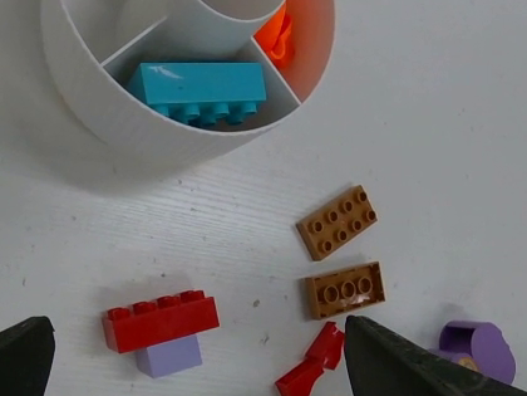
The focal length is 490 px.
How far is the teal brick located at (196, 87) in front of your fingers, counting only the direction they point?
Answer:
Approx. 13.4 cm.
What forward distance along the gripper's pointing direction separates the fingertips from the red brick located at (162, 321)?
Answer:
Around 7.7 cm forward.
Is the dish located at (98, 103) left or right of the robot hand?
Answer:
That's left.
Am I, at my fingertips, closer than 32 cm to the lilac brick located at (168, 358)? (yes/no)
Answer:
yes
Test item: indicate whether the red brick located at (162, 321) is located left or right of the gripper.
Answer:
My answer: left.
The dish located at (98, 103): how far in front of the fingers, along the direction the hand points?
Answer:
Something like 13.1 cm.
